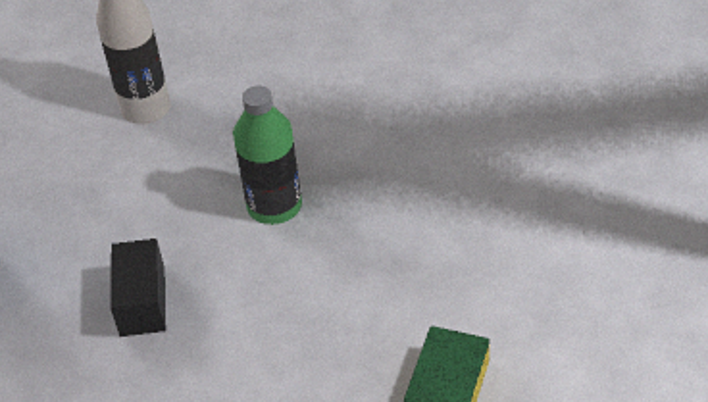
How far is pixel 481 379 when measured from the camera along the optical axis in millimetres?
1271

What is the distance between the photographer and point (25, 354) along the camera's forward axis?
52.83 inches

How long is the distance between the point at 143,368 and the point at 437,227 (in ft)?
1.143

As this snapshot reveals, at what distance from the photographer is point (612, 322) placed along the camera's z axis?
52.04 inches

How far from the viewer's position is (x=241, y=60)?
1629mm

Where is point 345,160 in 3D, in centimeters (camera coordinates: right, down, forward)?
(-1.0, -4.6, 150.1)

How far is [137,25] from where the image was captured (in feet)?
4.803

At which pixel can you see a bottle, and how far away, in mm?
(266, 158), 1366 mm

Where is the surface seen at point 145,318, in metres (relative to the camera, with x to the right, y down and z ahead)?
(-0.211, 0.119, 1.332)

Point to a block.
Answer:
(137, 287)

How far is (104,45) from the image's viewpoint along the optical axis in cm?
148.6

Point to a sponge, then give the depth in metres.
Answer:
[447,381], 1.239 metres

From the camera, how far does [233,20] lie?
168.3 centimetres

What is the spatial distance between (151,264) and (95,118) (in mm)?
295

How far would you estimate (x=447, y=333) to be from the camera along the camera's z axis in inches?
50.29
